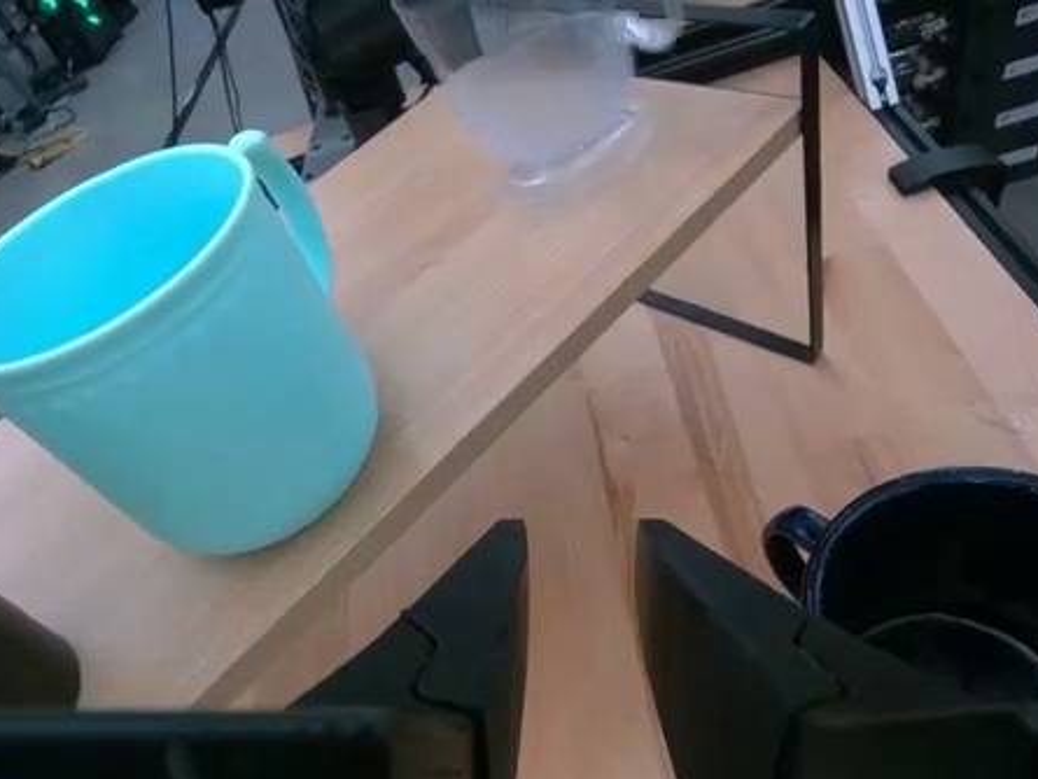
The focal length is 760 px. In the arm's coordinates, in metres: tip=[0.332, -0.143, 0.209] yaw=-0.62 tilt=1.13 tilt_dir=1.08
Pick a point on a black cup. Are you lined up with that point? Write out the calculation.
Black cup: pixel (987, 546)
Going straight down, the gripper lands: below the picture
Gap right in the picture ≈ 0.115 m
Gap up in the picture ≈ 0.086 m
Picture right, in the arm's axes = (cos(yaw), sin(yaw)) = (cos(-0.62), sin(-0.62)) = (0.814, -0.581)
Picture up, in the arm's axes = (-sin(yaw), cos(yaw)) = (0.581, 0.814)
Move = gap right * picture right + gap up * picture up = 0.115 * (0.814, -0.581) + 0.086 * (0.581, 0.814) = (0.144, 0.003) m
Target = tip + move = (0.332, -0.143) + (0.144, 0.003) = (0.476, -0.140) m
Distance to move = sqrt(0.144^2 + 0.003^2) = 0.144 m
Lined up (within 0.02 m)? 0.144 >= 0.02, so no
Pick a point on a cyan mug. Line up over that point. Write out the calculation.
Cyan mug: pixel (138, 325)
Going straight down, the gripper lands: below the picture
Gap right in the picture ≈ -0.087 m
Gap up in the picture ≈ 0.061 m
Picture right, in the arm's axes = (cos(yaw), sin(yaw)) = (cos(-0.62), sin(-0.62)) = (0.814, -0.581)
Picture up, in the arm's axes = (-sin(yaw), cos(yaw)) = (0.581, 0.814)
Move = gap right * picture right + gap up * picture up = -0.087 * (0.814, -0.581) + 0.061 * (0.581, 0.814) = (-0.035, 0.100) m
Target = tip + move = (0.332, -0.143) + (-0.035, 0.100) = (0.297, -0.043) m
Distance to move = sqrt((-0.035)^2 + 0.100^2) = 0.106 m
Lined up before moving (within 0.02 m)? 0.106 >= 0.02, so no
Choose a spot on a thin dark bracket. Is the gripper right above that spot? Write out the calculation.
Thin dark bracket: pixel (801, 33)
Going straight down, the gripper lands: below the picture
Gap right in the picture ≈ 0.088 m
Gap up in the picture ≈ 0.229 m
Picture right, in the arm's axes = (cos(yaw), sin(yaw)) = (cos(-0.62), sin(-0.62)) = (0.814, -0.581)
Picture up, in the arm's axes = (-sin(yaw), cos(yaw)) = (0.581, 0.814)
Move = gap right * picture right + gap up * picture up = 0.088 * (0.814, -0.581) + 0.229 * (0.581, 0.814) = (0.205, 0.135) m
Target = tip + move = (0.332, -0.143) + (0.205, 0.135) = (0.537, -0.008) m
Distance to move = sqrt(0.205^2 + 0.135^2) = 0.245 m
Lined up (within 0.02 m)? 0.245 >= 0.02, so no
